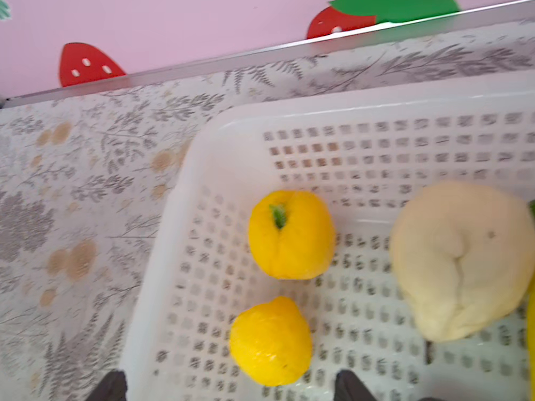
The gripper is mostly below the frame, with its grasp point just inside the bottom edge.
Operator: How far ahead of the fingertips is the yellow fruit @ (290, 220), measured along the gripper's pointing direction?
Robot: 149mm.
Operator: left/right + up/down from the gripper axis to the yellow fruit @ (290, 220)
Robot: 44mm to the right, then 41mm down.
